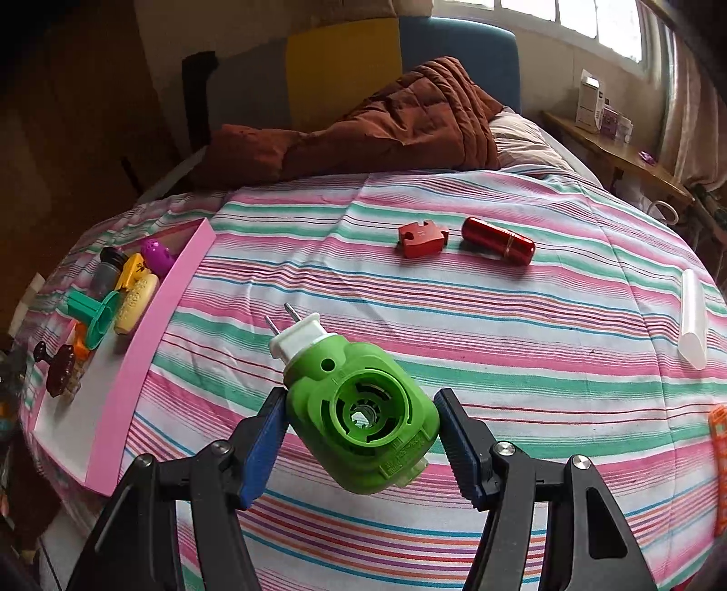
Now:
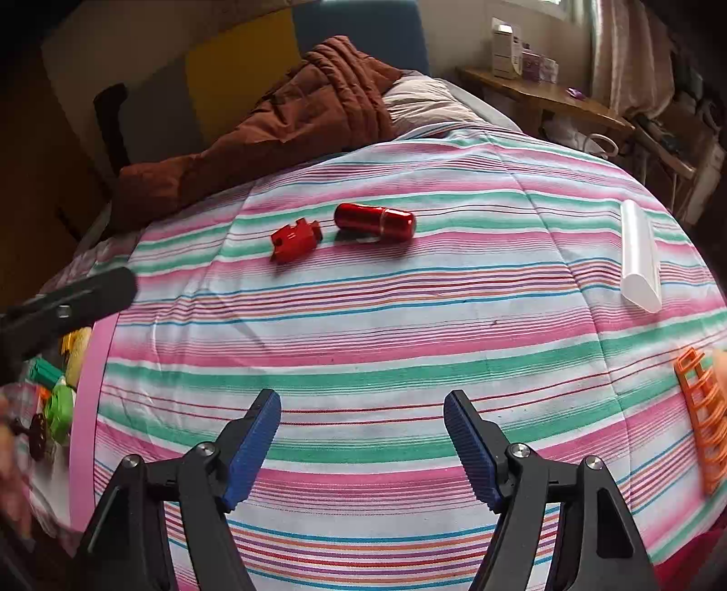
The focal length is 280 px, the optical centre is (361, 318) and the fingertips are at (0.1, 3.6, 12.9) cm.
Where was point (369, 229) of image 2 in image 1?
[493, 247]
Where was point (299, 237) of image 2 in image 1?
[429, 237]
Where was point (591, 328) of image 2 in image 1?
[657, 371]
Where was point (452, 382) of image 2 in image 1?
[562, 394]
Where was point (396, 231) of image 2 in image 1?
[519, 255]
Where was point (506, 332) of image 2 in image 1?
[600, 361]
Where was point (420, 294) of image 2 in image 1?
[537, 314]
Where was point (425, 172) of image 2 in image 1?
[533, 208]
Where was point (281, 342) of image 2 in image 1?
[410, 331]
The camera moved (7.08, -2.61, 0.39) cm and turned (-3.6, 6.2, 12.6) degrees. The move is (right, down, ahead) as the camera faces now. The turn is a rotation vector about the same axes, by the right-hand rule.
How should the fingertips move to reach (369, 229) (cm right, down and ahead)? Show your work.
Same point in image 1: (493, 247)
Lens distortion: too large to triangulate
Depth by eye: about 22.7 cm
Right of the camera: about 0.7 cm
Down from the camera: about -7.5 cm
Offset = (right, down, depth) - fingertips = (0.7, -7.5, 22.7) - (0.1, 3.6, 12.9) = (0.6, -11.1, 9.8) cm
Would the fingertips close on that exact spot? no
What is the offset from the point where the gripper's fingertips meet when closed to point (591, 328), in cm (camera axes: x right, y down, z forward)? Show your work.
Same point in image 1: (657, 371)
Lens distortion: too large to triangulate
Depth by eye: about 15.8 cm
Right of the camera: about 17.3 cm
Down from the camera: about 0.8 cm
Offset = (right, down, depth) - fingertips = (17.3, 0.8, 15.8) - (0.1, 3.6, 12.9) = (17.2, -2.8, 2.9) cm
Would the fingertips close on that exact spot? no
